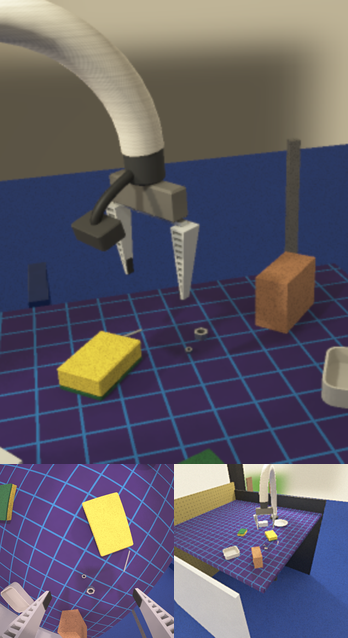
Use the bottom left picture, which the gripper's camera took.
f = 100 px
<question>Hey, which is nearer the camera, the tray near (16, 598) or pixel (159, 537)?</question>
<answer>pixel (159, 537)</answer>
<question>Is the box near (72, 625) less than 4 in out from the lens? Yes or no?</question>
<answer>no</answer>
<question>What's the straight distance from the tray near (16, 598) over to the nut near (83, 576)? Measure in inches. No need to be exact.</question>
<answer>10</answer>
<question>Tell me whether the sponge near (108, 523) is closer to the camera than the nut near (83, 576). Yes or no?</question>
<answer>yes</answer>
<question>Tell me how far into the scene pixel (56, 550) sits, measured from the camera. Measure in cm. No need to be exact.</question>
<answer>23</answer>
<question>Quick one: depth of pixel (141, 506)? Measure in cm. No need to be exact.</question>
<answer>20</answer>
